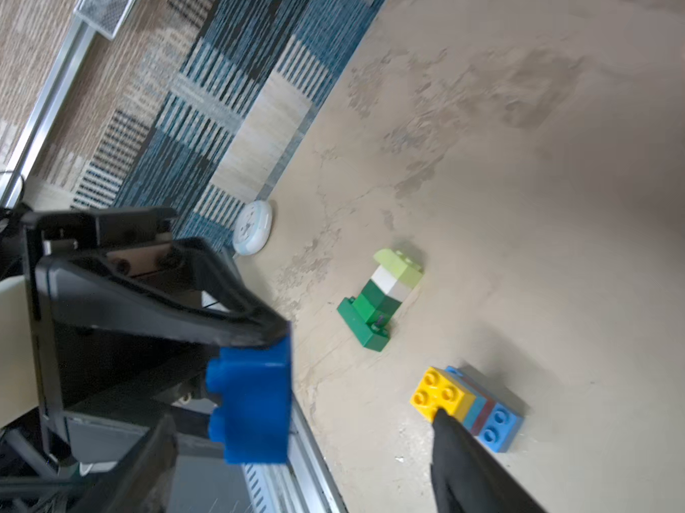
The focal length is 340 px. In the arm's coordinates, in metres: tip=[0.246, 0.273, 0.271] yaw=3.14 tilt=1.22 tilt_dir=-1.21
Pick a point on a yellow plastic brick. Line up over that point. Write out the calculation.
Yellow plastic brick: at (439, 392)
Where the gripper would land: (553, 481)
Gap right in the image: about -0.036 m
Gap up in the image: about 0.050 m
Image right, in the arm's axes = (cos(yaw), sin(yaw)) = (cos(3.14), sin(3.14)) = (-1.000, 0.002)
Image up, in the arm's axes = (-sin(yaw), cos(yaw)) = (-0.002, -1.000)
Move = gap right * image right + gap up * image up = -0.036 * (-1.000, 0.002) + 0.050 * (-0.002, -1.000) = (0.036, -0.050) m
New position = tip + move = (0.246, 0.273) + (0.036, -0.050) = (0.282, 0.223) m
Length of the move = sqrt(0.036^2 + (-0.050)^2) = 0.062 m
Lined up before moving (within 0.02 m)? 0.062 >= 0.02, so no
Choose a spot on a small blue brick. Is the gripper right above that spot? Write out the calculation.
Small blue brick: at (503, 423)
Where the gripper would land: (553, 481)
Gap right in the image: about -0.015 m
Gap up in the image: about 0.035 m
Image right, in the arm's axes = (cos(yaw), sin(yaw)) = (cos(3.14), sin(3.14)) = (-1.000, 0.002)
Image up, in the arm's axes = (-sin(yaw), cos(yaw)) = (-0.002, -1.000)
Move = gap right * image right + gap up * image up = -0.015 * (-1.000, 0.002) + 0.035 * (-0.002, -1.000) = (0.015, -0.035) m
New position = tip + move = (0.246, 0.273) + (0.015, -0.035) = (0.261, 0.238) m
Length of the move = sqrt(0.015^2 + (-0.035)^2) = 0.038 m
Lined up (within 0.02 m)? 0.038 >= 0.02, so no
